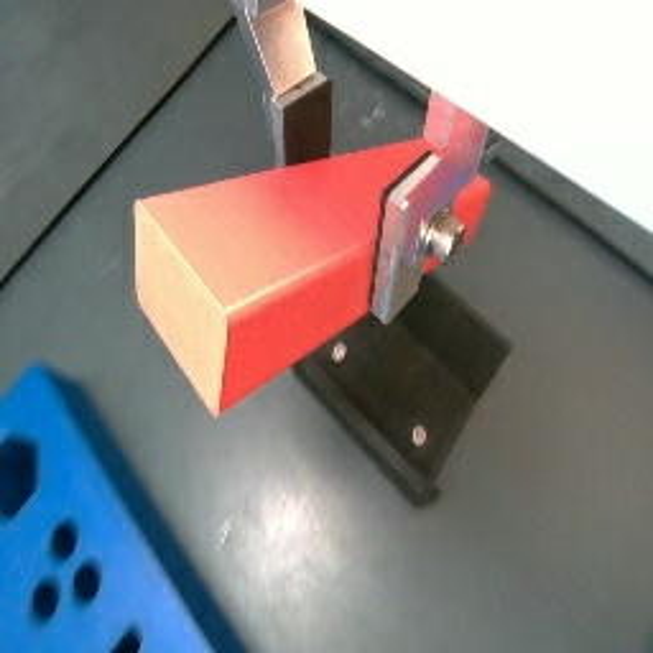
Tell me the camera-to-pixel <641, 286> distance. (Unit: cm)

31.9cm

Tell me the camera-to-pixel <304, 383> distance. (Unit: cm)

31.6cm

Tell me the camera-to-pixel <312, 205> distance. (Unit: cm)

13.0cm

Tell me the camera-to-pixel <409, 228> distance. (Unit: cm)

11.4cm

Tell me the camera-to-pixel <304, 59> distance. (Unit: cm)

13.8cm

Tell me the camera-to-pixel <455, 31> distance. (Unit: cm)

7.1cm

